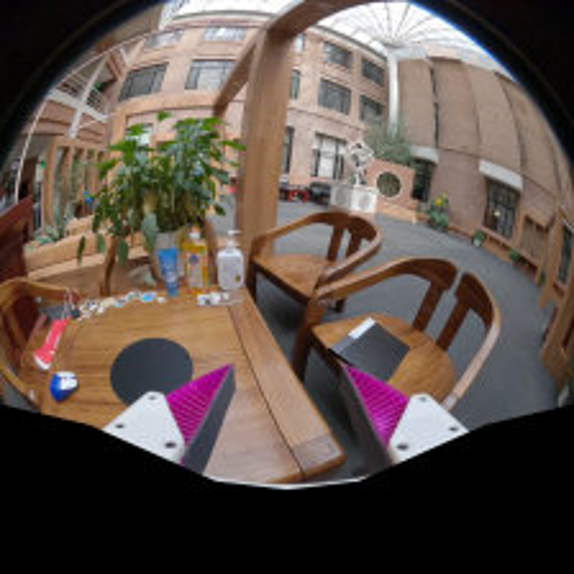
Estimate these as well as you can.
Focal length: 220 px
Q: Could you check which is nearer to the camera, the surface at (x=416, y=421) or the surface at (x=134, y=224)?
A: The surface at (x=416, y=421).
Q: Is there a wooden table in view?
A: Yes.
Q: At which pixel can you see a white container, and how far away, in inches?
A: (x=231, y=265), 28 in
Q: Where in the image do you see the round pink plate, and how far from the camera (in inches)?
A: No round pink plate in this image.
